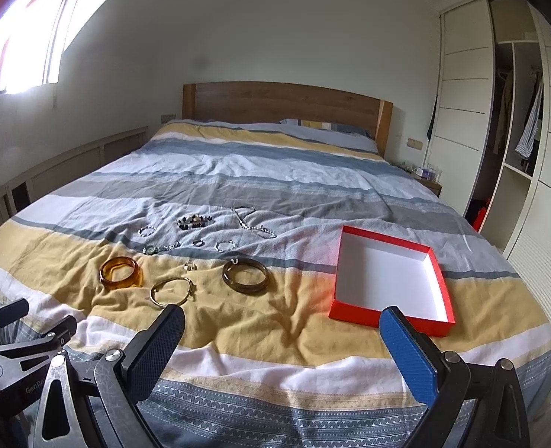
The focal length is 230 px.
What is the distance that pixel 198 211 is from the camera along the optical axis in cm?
53.1

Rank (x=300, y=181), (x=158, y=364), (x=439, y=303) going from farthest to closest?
1. (x=300, y=181)
2. (x=439, y=303)
3. (x=158, y=364)

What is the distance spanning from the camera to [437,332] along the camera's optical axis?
9.98 inches

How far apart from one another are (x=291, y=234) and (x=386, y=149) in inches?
73.78

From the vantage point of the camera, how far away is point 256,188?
27.26 inches

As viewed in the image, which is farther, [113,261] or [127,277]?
[113,261]

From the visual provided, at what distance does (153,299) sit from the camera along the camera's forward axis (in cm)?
28.0

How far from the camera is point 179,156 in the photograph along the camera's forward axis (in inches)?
40.84

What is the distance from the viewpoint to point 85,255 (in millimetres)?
341

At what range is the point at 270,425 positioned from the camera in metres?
0.155

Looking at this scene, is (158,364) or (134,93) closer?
(158,364)

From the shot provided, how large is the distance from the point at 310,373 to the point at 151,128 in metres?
2.461

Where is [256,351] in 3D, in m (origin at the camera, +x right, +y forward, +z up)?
(-0.023, 0.238, -0.148)

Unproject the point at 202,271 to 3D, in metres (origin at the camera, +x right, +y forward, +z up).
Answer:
(-0.119, 0.353, -0.075)

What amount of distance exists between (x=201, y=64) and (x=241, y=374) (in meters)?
2.265

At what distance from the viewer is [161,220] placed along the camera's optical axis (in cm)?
47.8

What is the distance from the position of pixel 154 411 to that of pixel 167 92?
2.366m

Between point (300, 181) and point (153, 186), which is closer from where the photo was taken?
point (153, 186)

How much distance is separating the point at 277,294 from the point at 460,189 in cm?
177.3

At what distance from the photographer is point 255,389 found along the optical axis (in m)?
0.184

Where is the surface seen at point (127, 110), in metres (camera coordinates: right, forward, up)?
(-1.332, 1.571, 1.046)

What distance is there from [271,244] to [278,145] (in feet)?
3.644

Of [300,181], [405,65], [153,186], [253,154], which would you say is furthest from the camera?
[405,65]
